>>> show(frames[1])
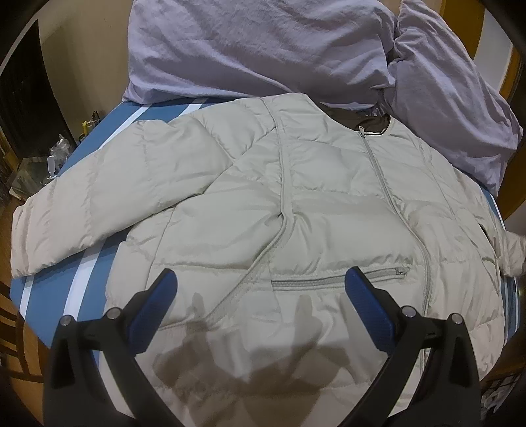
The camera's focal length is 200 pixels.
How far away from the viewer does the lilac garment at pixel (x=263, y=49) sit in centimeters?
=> 27.4
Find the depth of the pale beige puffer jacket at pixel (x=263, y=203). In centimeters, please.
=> 19.0
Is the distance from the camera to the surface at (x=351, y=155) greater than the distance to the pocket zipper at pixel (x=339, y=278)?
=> Yes
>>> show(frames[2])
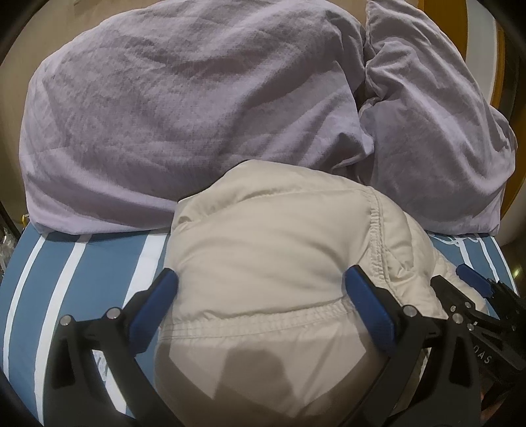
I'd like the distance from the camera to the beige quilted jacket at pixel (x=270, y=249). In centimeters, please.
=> 10.4
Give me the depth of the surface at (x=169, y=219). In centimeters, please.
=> 22.3
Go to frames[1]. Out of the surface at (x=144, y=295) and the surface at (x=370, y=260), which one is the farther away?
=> surface at (x=370, y=260)
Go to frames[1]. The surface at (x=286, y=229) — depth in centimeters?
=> 17.3
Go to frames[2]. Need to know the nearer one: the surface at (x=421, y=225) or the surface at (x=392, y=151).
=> surface at (x=392, y=151)
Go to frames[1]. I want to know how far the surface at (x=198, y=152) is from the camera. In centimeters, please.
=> 22.3
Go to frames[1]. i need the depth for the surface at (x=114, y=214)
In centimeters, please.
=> 17.1
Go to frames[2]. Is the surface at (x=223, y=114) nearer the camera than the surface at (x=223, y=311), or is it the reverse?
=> surface at (x=223, y=311)
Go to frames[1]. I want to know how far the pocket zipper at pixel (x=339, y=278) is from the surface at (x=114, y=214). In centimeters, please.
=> 22.2
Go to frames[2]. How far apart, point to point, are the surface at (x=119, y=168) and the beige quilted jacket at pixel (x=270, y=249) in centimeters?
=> 18.7
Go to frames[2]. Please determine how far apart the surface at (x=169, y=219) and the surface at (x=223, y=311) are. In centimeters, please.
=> 16.6
